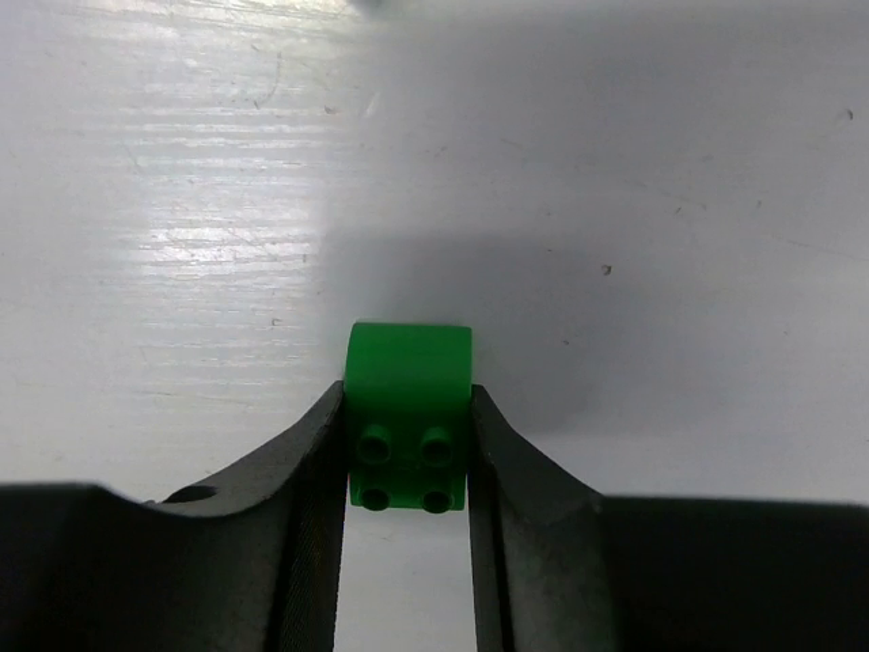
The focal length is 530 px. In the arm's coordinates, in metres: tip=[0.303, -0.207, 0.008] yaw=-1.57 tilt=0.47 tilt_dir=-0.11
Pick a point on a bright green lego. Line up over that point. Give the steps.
Bright green lego: pixel (409, 370)
Spot straight below the gripper: (411, 392)
Offset right in the picture ~ -0.001 m
Offset up in the picture ~ 0.016 m
Picture right, in the arm's axes = (cos(yaw), sin(yaw)) = (cos(-1.57), sin(-1.57)) = (0.001, -1.000)
Picture up, in the arm's axes = (-sin(yaw), cos(yaw)) = (1.000, 0.001)
Move = offset right * picture right + offset up * picture up = -0.001 * (0.001, -1.000) + 0.016 * (1.000, 0.001) = (0.016, 0.001) m
Target = tip + move = (0.303, -0.207) + (0.016, 0.001) = (0.319, -0.206) m
Length of the move = sqrt(0.016**2 + 0.001**2) = 0.016 m
Already lined up (within 0.02 m)? 0.016 < 0.02, so yes
